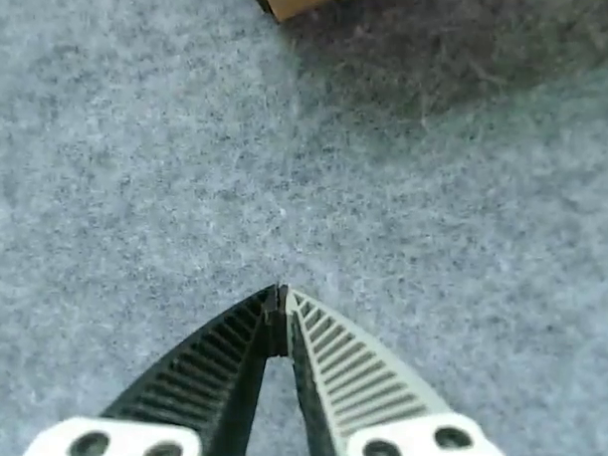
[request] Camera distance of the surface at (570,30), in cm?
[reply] 11.7 centimeters
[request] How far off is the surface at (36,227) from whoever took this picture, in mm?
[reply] 140 millimeters
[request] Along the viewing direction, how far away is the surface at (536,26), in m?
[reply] 0.118 meters
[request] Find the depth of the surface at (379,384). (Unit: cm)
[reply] 9.0 centimeters
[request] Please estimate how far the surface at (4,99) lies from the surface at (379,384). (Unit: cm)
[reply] 14.2 centimeters
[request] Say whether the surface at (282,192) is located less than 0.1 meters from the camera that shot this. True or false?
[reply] False
